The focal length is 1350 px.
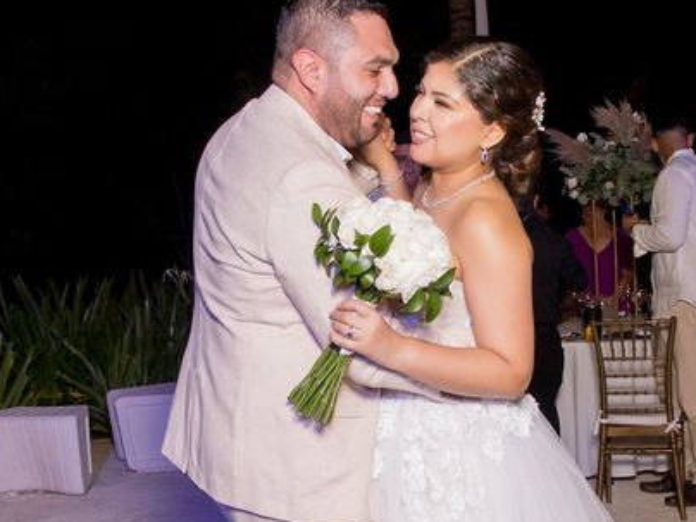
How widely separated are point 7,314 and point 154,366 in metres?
1.15

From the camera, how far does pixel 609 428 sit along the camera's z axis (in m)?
6.71

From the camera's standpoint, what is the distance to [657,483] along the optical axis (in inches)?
282

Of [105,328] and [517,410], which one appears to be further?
[105,328]

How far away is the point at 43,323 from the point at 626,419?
450 cm

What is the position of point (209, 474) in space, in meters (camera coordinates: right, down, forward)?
(-0.28, 0.44, 2.75)

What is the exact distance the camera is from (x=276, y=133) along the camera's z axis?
2.66 metres

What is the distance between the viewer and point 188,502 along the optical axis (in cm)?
727

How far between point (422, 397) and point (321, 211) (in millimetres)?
610

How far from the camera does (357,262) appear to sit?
2.48 m

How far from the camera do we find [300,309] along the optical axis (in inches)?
102

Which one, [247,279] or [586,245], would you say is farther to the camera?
[586,245]

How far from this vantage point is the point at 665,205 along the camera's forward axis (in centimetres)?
677

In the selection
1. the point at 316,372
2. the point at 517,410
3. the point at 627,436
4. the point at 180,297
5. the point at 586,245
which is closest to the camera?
the point at 316,372

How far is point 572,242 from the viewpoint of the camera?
8.35 meters

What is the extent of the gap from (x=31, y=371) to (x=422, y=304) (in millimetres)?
7095

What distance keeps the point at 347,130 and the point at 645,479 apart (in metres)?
5.15

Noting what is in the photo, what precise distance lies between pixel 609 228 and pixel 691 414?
166cm

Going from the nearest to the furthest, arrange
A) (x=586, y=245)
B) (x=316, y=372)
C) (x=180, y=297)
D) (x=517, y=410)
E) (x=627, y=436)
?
1. (x=316, y=372)
2. (x=517, y=410)
3. (x=627, y=436)
4. (x=586, y=245)
5. (x=180, y=297)

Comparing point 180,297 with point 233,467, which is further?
point 180,297

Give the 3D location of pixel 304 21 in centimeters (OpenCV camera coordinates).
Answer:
(-9, -48, 274)

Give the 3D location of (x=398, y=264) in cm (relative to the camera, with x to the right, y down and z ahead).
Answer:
(9, 1, 250)

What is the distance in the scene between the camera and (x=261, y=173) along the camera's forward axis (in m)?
2.62
